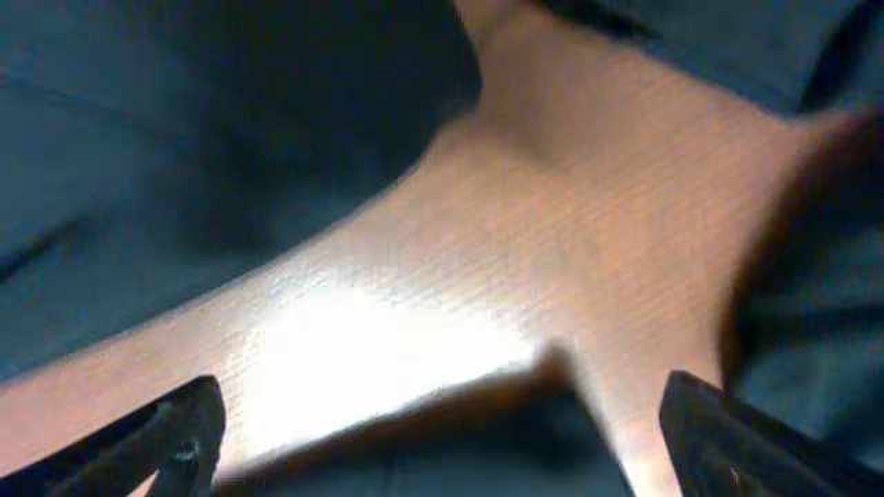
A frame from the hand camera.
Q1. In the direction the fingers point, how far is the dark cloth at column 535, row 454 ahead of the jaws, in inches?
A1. 1.7

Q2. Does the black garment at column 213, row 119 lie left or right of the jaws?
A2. left

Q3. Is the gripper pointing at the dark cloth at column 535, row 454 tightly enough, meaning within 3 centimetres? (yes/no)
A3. no

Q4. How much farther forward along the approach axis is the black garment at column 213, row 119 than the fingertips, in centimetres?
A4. 6.1

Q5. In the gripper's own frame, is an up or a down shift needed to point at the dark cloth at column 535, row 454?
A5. down

